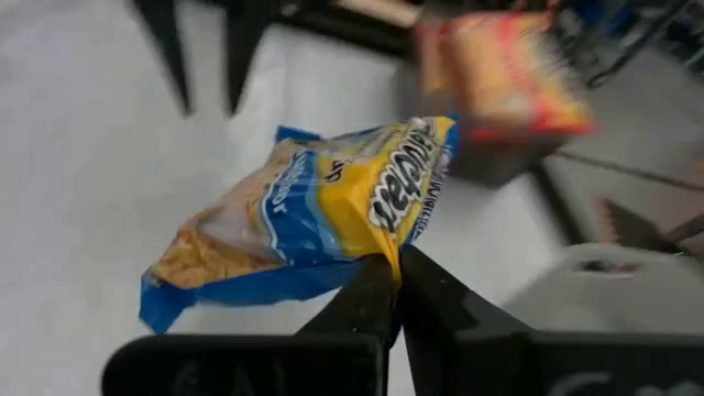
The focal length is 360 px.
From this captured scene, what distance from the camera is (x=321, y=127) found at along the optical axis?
1.068 ft

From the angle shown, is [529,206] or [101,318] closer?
[101,318]

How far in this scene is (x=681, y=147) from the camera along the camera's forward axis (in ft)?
10.092

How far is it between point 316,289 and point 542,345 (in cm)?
7.5

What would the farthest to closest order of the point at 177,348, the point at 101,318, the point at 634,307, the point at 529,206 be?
the point at 529,206, the point at 634,307, the point at 101,318, the point at 177,348

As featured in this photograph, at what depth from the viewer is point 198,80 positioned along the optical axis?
303mm

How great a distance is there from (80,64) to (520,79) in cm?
35.6

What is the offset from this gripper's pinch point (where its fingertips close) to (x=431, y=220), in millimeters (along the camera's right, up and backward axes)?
(56, 1, -195)

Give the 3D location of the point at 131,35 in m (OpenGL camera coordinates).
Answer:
(-0.194, 0.143, -0.308)

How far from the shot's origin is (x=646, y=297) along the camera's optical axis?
0.278 m

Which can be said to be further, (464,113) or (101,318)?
(464,113)

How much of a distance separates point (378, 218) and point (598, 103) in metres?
3.680

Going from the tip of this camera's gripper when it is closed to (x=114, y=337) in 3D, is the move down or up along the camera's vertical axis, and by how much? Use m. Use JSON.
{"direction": "down", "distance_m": 0.049}

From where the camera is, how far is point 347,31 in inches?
16.80

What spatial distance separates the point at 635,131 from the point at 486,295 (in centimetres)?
352.2

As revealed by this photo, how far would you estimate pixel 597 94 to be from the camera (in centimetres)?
315.0

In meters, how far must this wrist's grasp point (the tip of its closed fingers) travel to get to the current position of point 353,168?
0.030

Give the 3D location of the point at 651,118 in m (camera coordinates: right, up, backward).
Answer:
(2.769, 0.760, -3.275)

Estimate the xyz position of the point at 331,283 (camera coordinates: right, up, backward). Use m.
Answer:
(-0.006, -0.024, -0.101)

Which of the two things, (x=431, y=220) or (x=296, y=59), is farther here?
(x=296, y=59)

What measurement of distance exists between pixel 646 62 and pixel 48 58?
5.864 meters

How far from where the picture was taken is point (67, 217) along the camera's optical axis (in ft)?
0.655

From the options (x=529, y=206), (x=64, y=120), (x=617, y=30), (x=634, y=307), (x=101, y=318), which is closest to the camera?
(x=101, y=318)

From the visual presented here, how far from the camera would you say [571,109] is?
30.8cm

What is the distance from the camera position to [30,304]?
170 millimetres

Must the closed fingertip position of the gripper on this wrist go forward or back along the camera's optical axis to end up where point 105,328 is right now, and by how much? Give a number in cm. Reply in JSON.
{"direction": "forward", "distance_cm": 6.6}

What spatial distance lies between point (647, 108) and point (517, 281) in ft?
13.887
